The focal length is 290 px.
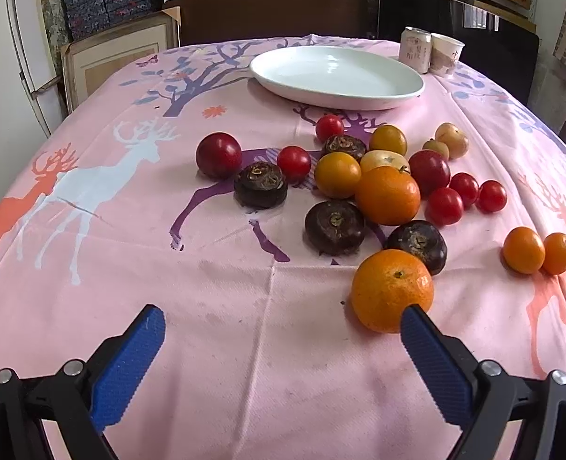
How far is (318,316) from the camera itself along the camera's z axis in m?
0.162

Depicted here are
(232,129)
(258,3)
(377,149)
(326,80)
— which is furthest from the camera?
(258,3)

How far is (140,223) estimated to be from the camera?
0.211m

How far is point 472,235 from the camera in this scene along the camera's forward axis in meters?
0.198

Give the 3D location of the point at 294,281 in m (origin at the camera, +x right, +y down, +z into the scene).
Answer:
(0.007, 0.032, 0.178)

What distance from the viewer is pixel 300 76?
0.398 m

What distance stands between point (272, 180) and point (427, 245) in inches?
4.74

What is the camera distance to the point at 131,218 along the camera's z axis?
0.704ft

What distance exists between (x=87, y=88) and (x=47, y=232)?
50.90 inches

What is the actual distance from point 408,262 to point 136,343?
131 mm

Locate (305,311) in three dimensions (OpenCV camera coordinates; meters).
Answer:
(0.013, 0.048, 0.164)

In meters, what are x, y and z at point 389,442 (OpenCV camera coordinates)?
(0.054, 0.107, 0.108)

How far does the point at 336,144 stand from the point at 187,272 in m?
0.164

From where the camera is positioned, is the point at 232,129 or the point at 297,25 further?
the point at 297,25

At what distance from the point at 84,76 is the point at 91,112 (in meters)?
1.047

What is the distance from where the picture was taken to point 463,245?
7.55 inches

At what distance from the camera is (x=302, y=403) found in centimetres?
12.7

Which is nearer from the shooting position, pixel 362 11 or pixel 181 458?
pixel 181 458

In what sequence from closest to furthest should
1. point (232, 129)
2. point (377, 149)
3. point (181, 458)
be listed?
point (181, 458)
point (377, 149)
point (232, 129)

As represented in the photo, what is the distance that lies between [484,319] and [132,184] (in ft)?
1.011

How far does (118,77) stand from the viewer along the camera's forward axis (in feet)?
1.570

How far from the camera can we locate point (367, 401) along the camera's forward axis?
126 mm

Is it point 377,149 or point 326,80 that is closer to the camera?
point 377,149
